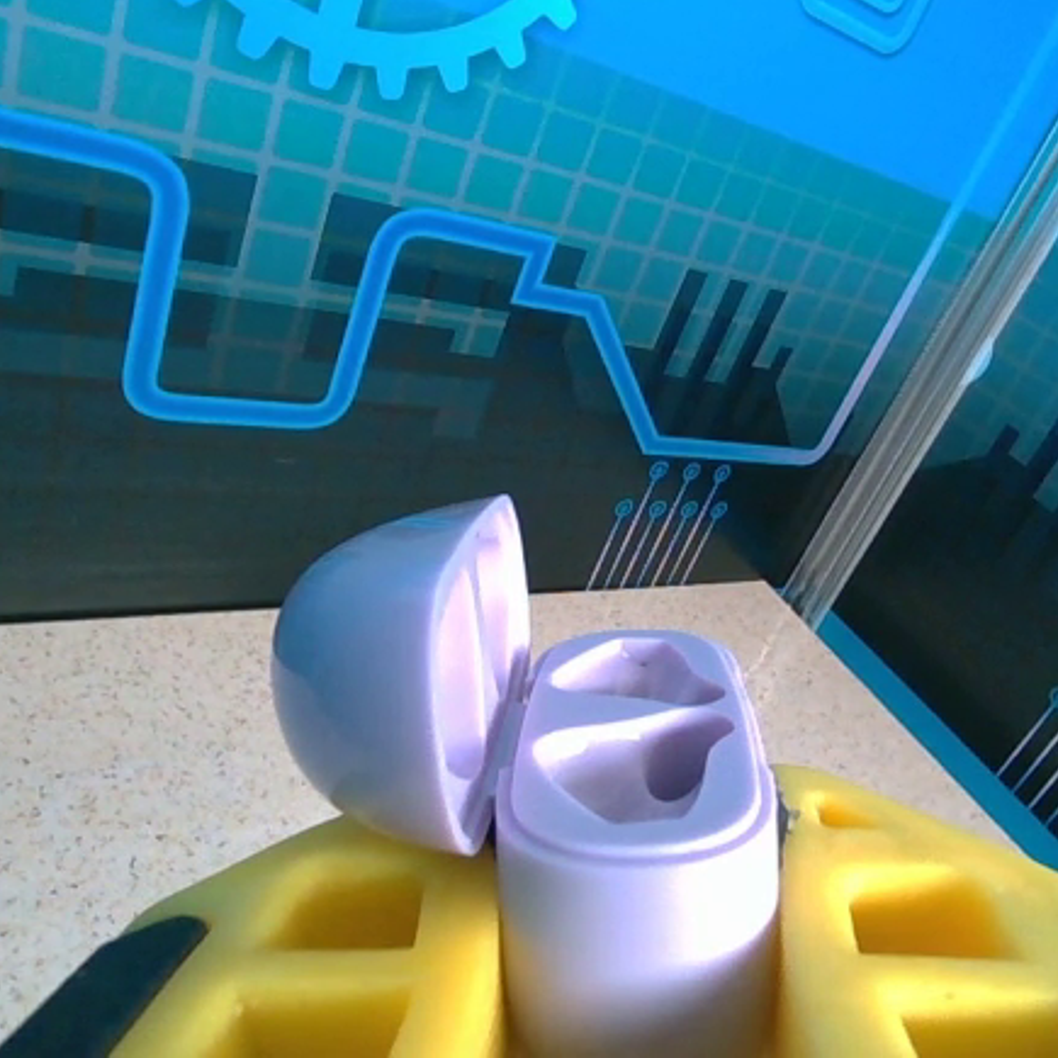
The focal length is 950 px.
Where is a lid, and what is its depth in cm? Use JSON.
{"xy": [400, 633], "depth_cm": 6.6}
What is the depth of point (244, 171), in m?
0.487
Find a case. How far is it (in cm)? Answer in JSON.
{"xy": [611, 767], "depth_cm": 7.3}
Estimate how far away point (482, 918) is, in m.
0.064
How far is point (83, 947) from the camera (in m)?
0.417
